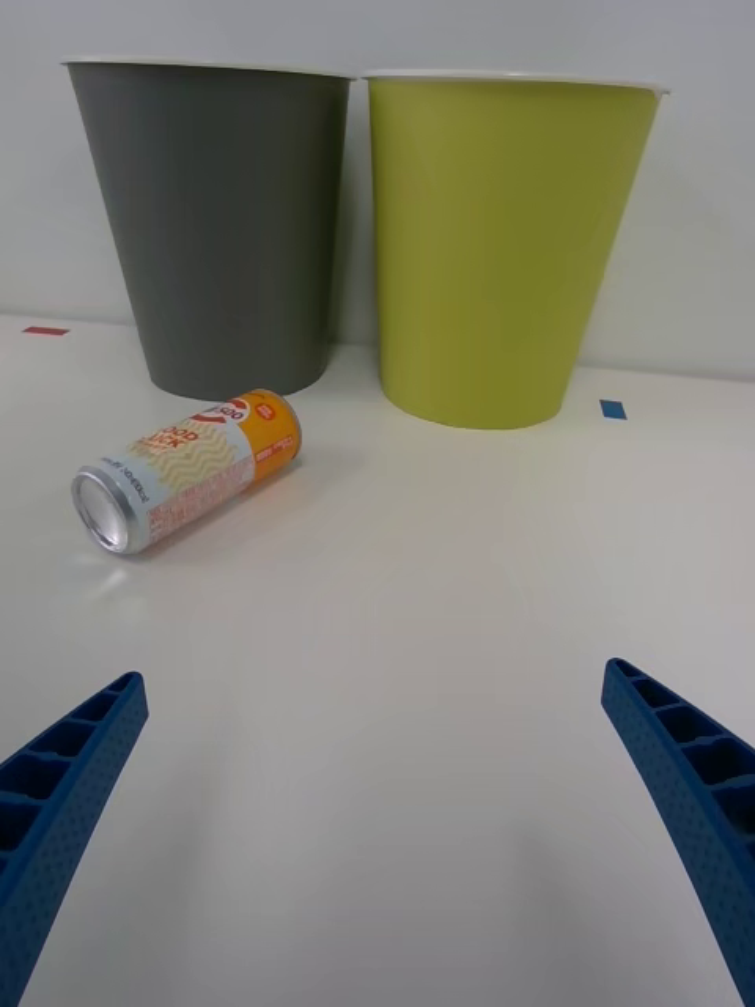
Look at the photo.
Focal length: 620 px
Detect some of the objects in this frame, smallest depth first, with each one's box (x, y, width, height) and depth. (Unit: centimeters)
- orange beverage can: [72, 390, 230, 164]; 32.1 cm
- yellow-green bin: [365, 71, 299, 357]; 38.9 cm
- dark gray bin: [68, 60, 281, 340]; 41.4 cm

